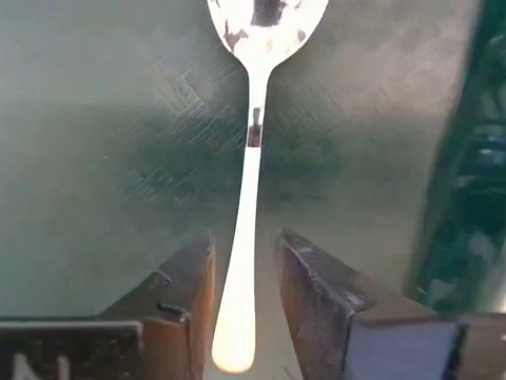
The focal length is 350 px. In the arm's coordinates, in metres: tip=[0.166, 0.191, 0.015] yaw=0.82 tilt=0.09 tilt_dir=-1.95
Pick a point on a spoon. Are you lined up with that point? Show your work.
Spoon: pixel (265, 27)
Spot straight below the gripper: (253, 204)
Offset right in the image ≈ 0.001 m
Offset up in the image ≈ 0.064 m
Image right, in the arm's axes = (cos(yaw), sin(yaw)) = (cos(0.82), sin(0.82)) = (0.682, 0.731)
Image up, in the arm's axes = (-sin(yaw), cos(yaw)) = (-0.731, 0.682)
Move = offset right × image right + offset up × image up = 0.001 × (0.682, 0.731) + 0.064 × (-0.731, 0.682) = (-0.046, 0.044) m
Target = tip + move = (0.166, 0.191) + (-0.046, 0.044) = (0.120, 0.235) m
Length of the move = √((-0.046)² + 0.044²) = 0.064 m
Lined up (within 0.02 m)? 0.064 ≥ 0.02, so no
